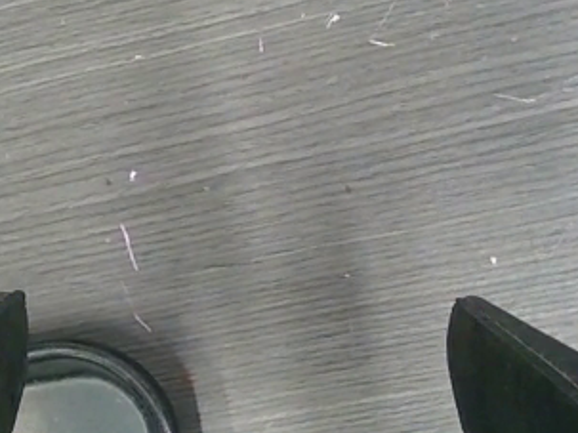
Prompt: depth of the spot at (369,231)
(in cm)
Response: 25 centimeters

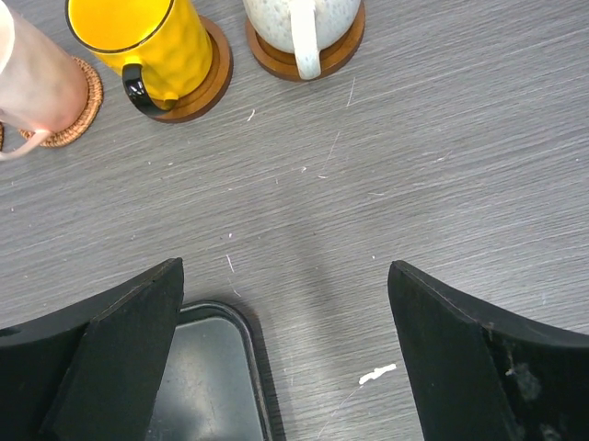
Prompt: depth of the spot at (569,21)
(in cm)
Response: 30 centimeters

